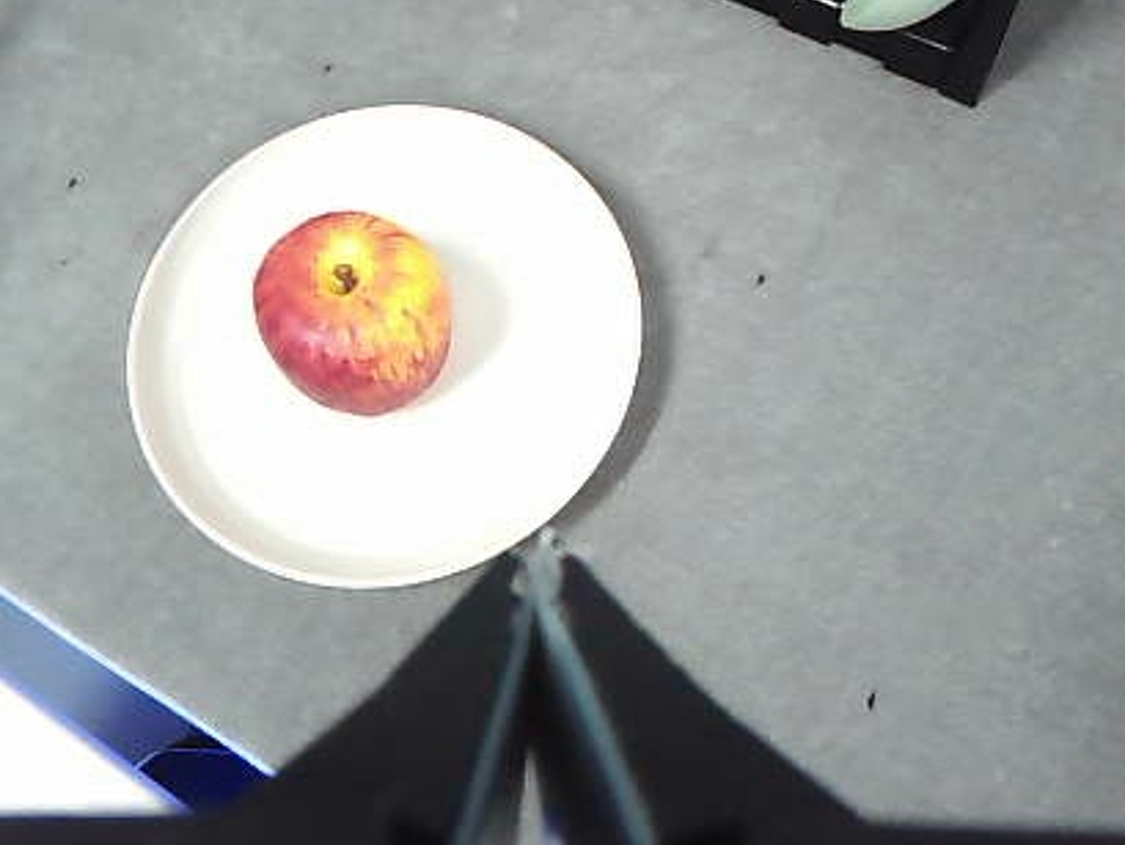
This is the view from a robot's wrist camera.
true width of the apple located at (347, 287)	0.07m
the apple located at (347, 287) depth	0.44m
